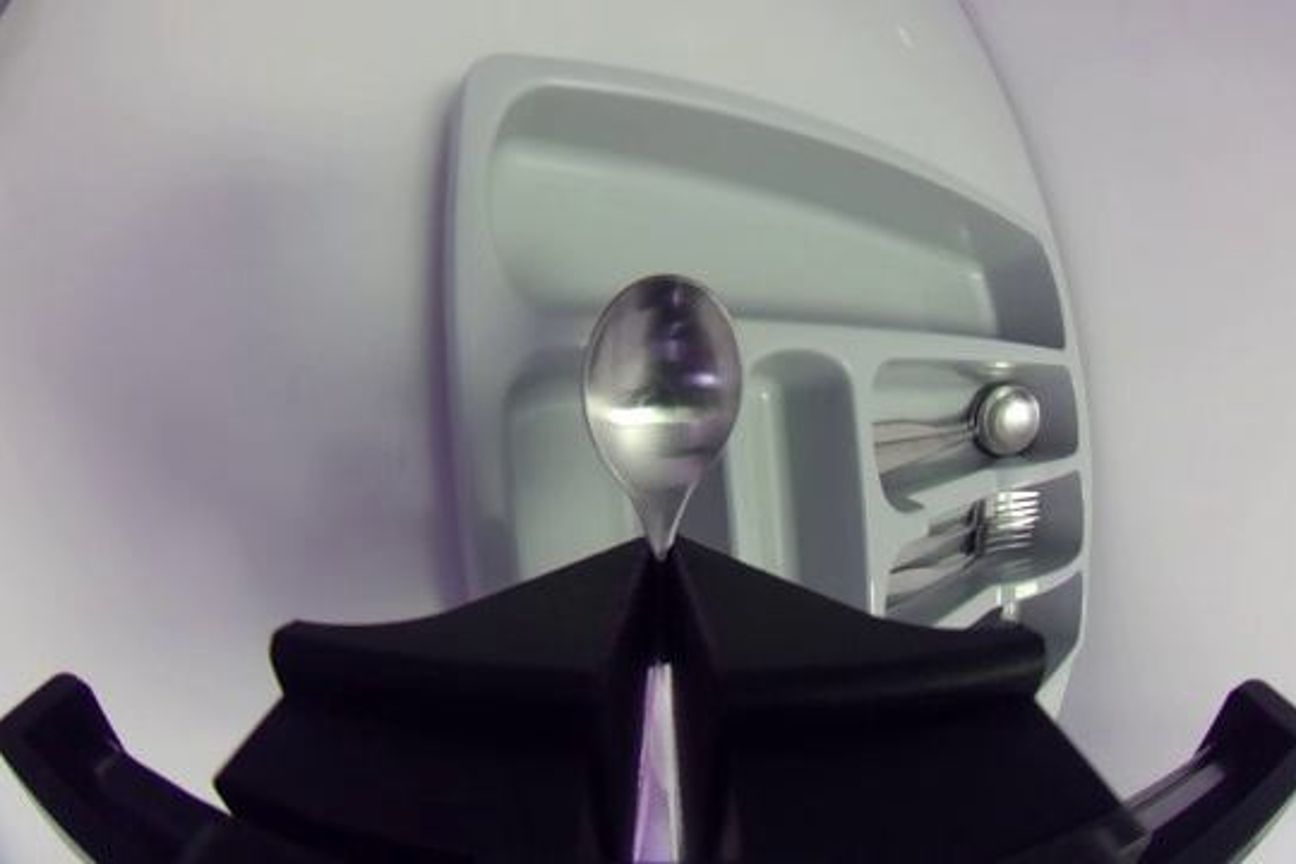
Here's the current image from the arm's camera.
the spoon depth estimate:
9 cm
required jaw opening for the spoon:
3 cm
